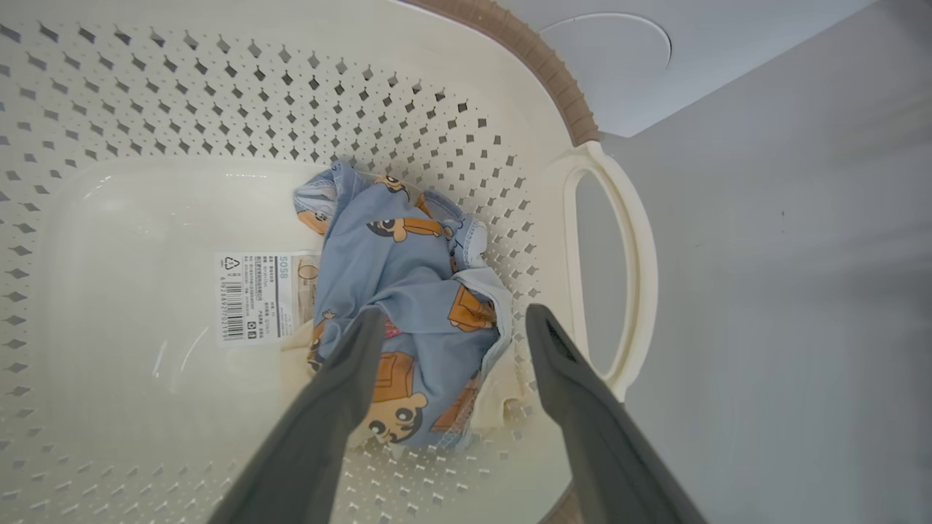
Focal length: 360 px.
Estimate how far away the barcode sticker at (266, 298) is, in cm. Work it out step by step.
Physical size ≈ 5.5 cm
Endpoints: (266, 252), (266, 343)
Apparent size = 343 - 252 = 91 px
Depth = focal length · physical size / apparent size = 360 · 5.5 / 91 = 21.8 cm
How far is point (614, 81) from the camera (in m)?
0.25
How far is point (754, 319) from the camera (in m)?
0.41
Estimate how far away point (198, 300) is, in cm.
20.4
